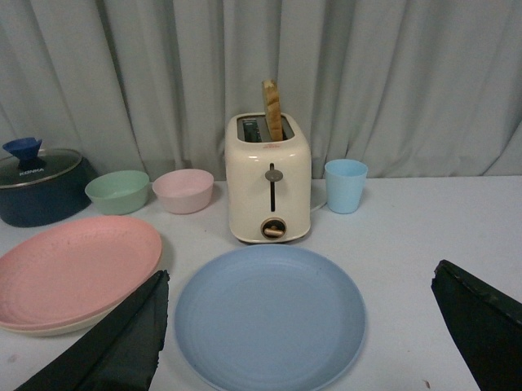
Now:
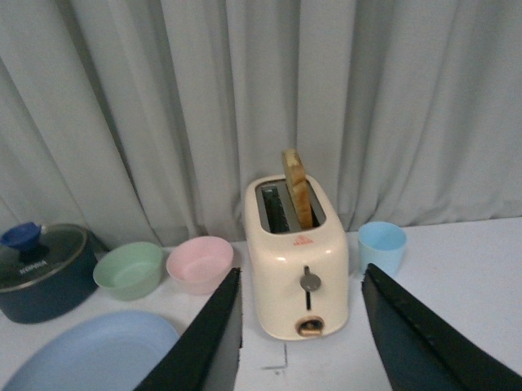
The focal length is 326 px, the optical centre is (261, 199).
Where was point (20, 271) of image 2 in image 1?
[19, 173]
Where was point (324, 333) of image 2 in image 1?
[286, 238]
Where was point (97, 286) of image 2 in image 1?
[88, 202]
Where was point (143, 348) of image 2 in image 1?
[125, 244]
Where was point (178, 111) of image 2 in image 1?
[173, 43]
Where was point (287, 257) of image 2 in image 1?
[256, 156]
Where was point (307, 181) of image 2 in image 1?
[284, 116]
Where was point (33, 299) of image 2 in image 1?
[28, 200]
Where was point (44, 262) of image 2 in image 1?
[41, 169]
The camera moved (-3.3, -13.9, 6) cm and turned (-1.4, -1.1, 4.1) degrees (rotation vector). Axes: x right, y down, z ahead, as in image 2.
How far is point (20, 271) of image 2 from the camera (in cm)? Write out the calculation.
Same point in image 1: (19, 173)
Lens distortion: small
Without the rotation = (19, 173) rotated by (1.4, 1.1, -4.1) degrees = (27, 182)
Parallax in y = 182 - 271 = -89 px
Pixels from centre = 182 - 199 = -17 px
Depth = (focal length * move down - pixels from centre * move ahead) / parallax = (326 * (-13.9) - (-17) * 6) / (-89) = (-4531.4 - (-102)) / (-89) = -4429.4 / (-89) = 49.8 cm
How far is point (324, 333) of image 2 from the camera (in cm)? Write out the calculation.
Same point in image 1: (286, 238)
Lens distortion: small
Without the rotation = (286, 238) rotated by (1.4, 1.1, -4.1) degrees = (295, 228)
Parallax in y = 228 - 333 = -105 px
Pixels from centre = 228 - 199 = 29 px
Depth = (focal length * move down - pixels from centre * move ahead) / parallax = (326 * (-13.9) - 29 * 6) / (-105) = (-4531.4 - 174) / (-105) = -4705.4 / (-105) = 44.8 cm
